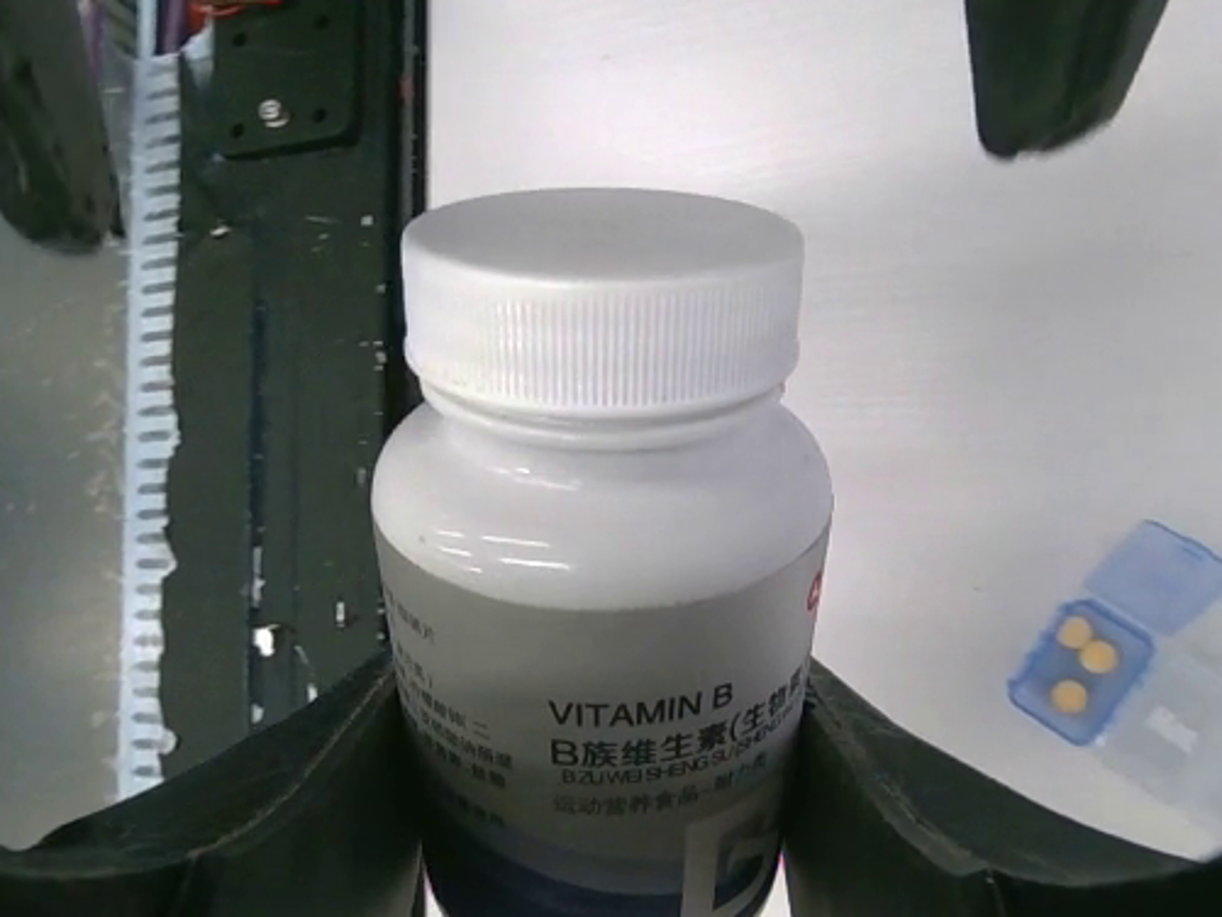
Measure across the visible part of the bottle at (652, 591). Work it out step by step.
Actual size ≈ 4.5 cm
Opposite edges: (384, 591), (820, 591)
Size in the image = 820 - 384 = 436 px
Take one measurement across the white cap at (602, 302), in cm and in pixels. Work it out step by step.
Actual size ≈ 3.5 cm
Opposite edges: (406, 302), (798, 302)
Size in the image = 798 - 406 = 392 px
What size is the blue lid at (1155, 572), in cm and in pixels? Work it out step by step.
Actual size ≈ 2.9 cm
Opposite edges: (1124, 541), (1198, 615)
Size in the image = sqrt((1198 - 1124)^2 + (615 - 541)^2) = 105 px
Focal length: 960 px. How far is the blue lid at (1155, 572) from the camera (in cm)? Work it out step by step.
Depth = focal length * actual size / size in the image = 960 * 2.9 / 105 = 26.5 cm
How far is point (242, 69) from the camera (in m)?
0.404
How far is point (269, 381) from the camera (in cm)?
39.6
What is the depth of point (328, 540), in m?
0.384
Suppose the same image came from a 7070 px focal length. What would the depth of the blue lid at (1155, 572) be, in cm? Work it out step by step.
Depth = focal length * actual size / size in the image = 7070 * 2.9 / 105 = 195.3 cm
